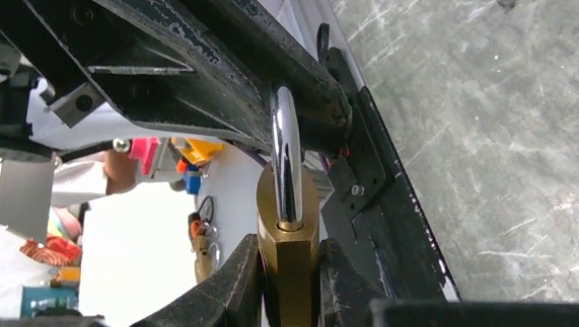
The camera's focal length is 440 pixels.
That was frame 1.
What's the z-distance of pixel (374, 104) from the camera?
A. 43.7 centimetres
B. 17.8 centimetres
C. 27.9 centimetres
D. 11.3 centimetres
A
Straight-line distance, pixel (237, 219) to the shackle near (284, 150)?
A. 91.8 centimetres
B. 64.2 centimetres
B
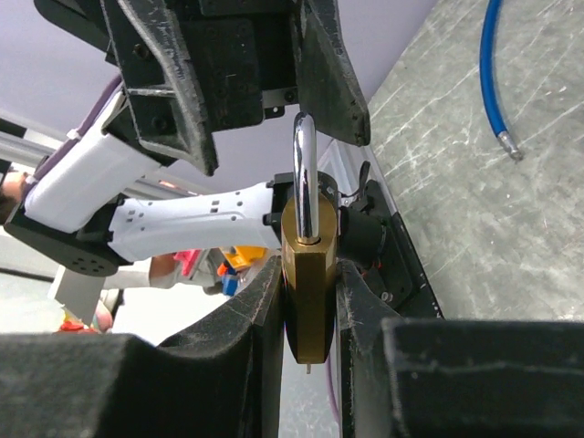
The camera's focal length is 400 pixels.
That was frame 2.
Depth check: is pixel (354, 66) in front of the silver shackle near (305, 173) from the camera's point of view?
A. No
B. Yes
A
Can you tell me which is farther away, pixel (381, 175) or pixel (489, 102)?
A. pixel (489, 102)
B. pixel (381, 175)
B
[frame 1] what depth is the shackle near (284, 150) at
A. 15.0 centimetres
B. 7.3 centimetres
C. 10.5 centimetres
C
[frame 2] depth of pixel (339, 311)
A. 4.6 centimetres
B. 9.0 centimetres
B
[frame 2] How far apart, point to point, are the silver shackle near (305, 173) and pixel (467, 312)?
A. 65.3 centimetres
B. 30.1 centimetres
B
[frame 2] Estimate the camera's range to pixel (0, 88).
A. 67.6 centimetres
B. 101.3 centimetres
A
